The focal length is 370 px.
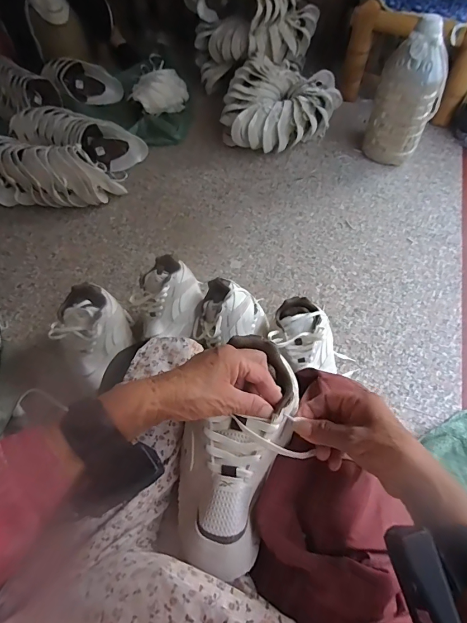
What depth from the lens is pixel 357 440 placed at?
1.096 feet

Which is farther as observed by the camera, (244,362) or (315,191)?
(315,191)

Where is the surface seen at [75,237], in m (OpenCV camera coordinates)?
(-0.494, -0.233, 1.176)

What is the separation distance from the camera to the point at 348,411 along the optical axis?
364 mm

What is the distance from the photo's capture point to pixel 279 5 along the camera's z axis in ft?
4.64

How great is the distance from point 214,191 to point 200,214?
121mm

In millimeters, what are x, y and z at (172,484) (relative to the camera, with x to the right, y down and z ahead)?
(-67, 194, 422)

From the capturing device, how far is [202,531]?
0.36m

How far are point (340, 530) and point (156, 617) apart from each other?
0.607 ft

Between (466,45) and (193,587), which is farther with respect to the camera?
(466,45)

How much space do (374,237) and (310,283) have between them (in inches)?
11.15

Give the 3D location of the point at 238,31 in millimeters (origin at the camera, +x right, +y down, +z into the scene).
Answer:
(23, -1136, 1495)

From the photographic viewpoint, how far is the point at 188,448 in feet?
1.36

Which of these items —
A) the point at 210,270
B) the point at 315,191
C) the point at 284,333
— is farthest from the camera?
the point at 315,191

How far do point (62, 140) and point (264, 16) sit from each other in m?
0.89

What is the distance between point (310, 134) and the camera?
1.34 meters

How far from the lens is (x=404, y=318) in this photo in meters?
1.00

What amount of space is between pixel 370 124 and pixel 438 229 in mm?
451

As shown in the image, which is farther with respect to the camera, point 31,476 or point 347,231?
point 347,231

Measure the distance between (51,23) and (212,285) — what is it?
1386 mm

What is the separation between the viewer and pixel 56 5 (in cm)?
143.2

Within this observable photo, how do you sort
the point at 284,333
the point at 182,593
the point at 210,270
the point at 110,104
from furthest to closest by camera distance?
the point at 110,104
the point at 210,270
the point at 284,333
the point at 182,593

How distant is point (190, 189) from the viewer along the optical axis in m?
1.28
